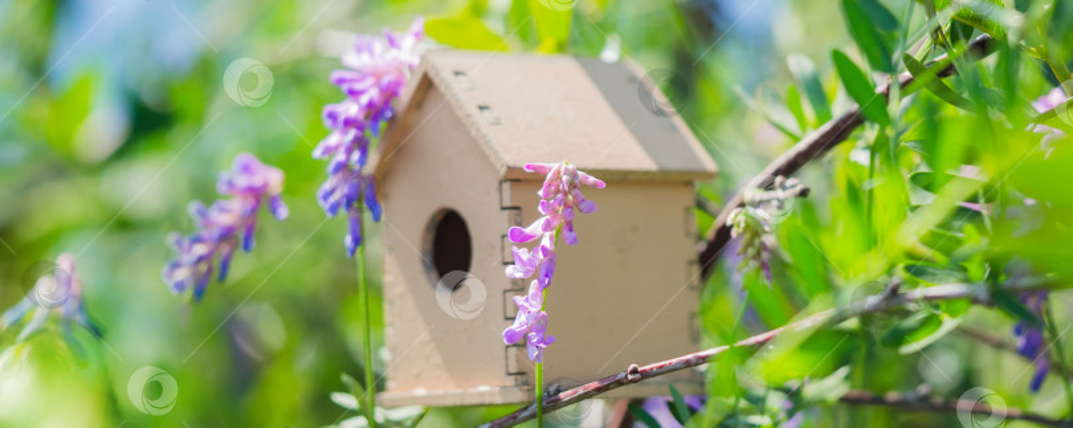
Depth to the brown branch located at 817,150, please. About 426 millimetres
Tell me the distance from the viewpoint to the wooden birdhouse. About 420 millimetres
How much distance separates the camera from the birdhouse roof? About 442 millimetres
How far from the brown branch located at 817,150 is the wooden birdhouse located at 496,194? About 84 millimetres
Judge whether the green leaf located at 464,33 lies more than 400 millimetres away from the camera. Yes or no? Yes
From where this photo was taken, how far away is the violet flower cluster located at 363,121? About 435 millimetres
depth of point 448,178 About 444 millimetres
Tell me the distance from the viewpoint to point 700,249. About 461 millimetres
